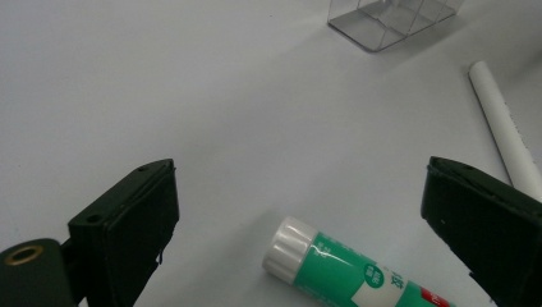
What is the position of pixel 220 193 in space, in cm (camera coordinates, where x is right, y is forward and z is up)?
(-2.8, 15.2, -2.2)

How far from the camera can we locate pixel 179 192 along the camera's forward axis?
0.498ft

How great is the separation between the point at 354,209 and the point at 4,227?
179 mm

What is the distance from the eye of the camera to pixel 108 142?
17.0cm

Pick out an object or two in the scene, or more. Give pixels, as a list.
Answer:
- clear box [390,19]

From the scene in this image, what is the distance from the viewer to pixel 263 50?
0.747 ft

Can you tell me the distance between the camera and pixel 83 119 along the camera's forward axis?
0.591 ft

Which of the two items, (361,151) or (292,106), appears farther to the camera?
(292,106)

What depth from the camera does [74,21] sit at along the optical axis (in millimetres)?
247

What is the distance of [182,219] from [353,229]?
0.088 meters

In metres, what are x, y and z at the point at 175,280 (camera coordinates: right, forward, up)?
(-0.044, 0.126, -0.058)

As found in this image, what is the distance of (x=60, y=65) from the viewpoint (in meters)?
0.211

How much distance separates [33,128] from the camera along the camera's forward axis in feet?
0.574

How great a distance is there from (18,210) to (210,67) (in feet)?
0.480

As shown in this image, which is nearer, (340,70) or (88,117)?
(88,117)

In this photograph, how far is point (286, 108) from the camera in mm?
190

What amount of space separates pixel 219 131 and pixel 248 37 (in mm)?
105
